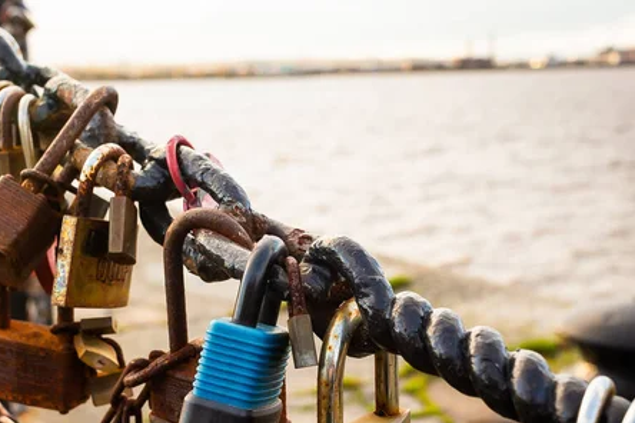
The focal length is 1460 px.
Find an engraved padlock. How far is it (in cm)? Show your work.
Position in the image: (89, 247)
Edge pixels: (87, 306), (93, 150)
Size in the image = √((93 − 87)² + (306 − 150)²) = 156 px
Physical size ≈ 6.5 cm
Depth = focal length × physical size ÷ size in the image = 1460 × 6.5 ÷ 156 = 60.8 cm
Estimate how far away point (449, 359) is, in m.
0.486
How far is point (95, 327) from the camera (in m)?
0.638
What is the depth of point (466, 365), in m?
0.484
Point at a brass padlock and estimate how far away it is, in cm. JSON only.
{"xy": [26, 207], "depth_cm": 60.7}
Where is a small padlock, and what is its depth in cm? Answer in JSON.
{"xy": [242, 365], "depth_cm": 51.8}
